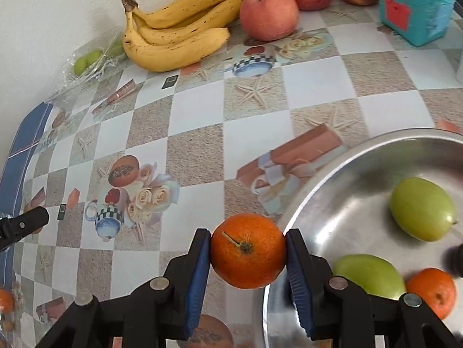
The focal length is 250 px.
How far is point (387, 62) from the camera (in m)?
0.22
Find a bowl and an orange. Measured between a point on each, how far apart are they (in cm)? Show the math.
Bowl: at (341, 214), depth ≈ 17.7 cm
Orange: at (247, 251), depth ≈ 10.4 cm
Gap in the image plane ≈ 7.1 cm
Depth gap = 17.7 - 10.4 = 7.3 cm
Total distance = √(gap in the image plane² + depth gap²) = √(7.1² + 7.3²) = 10.2 cm
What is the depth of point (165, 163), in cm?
25.9
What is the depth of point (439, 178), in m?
0.16
